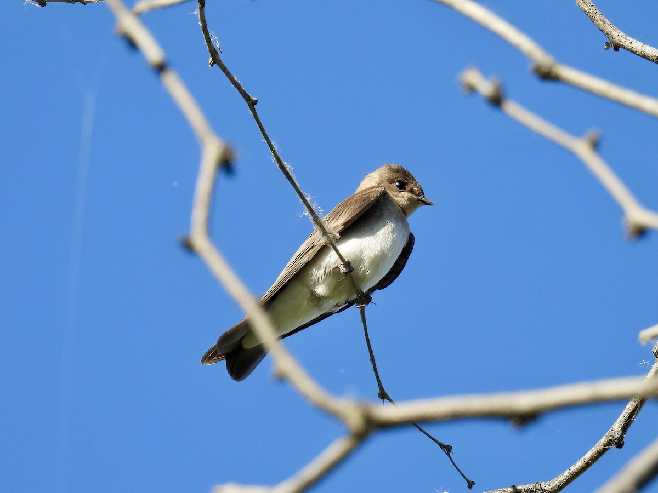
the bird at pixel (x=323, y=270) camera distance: 45.3 cm.
